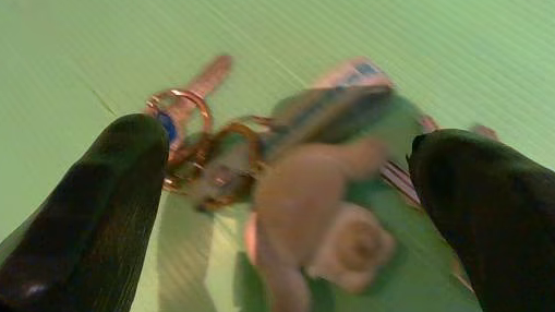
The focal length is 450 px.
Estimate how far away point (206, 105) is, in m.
0.151
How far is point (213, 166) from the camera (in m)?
0.135
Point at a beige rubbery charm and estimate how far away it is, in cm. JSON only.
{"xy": [301, 227], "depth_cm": 11.0}
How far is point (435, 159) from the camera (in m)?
0.093
